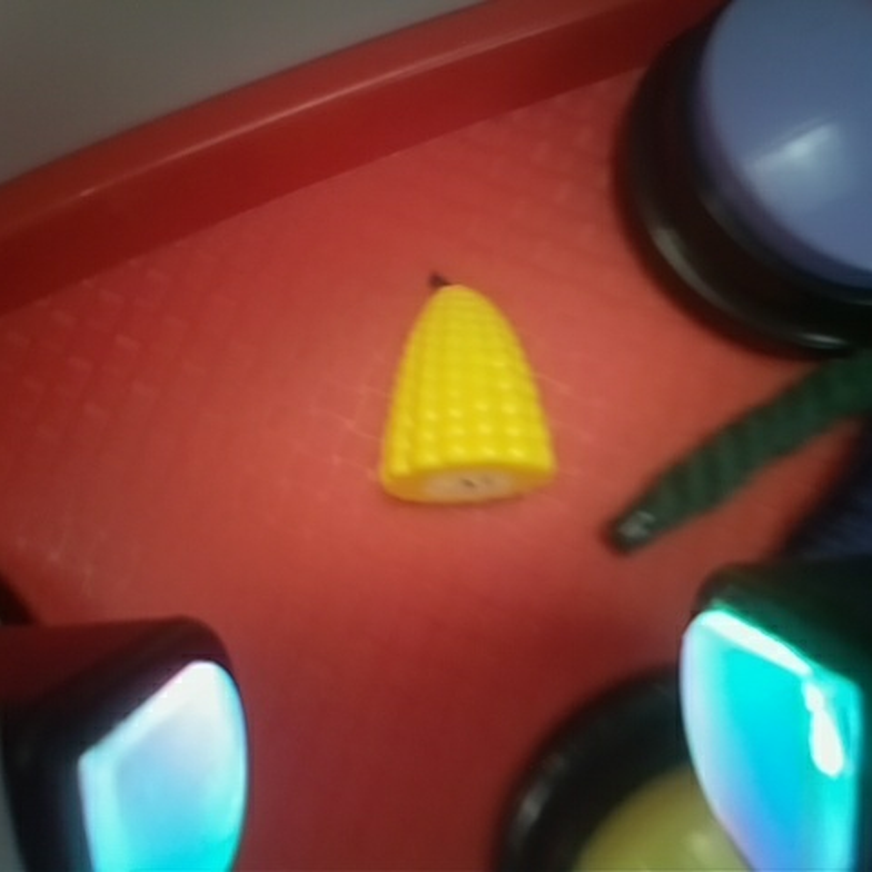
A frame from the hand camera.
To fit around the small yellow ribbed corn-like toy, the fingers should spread 26 mm.
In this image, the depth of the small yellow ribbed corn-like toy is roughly 103 mm.
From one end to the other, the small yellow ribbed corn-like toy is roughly 42 mm.
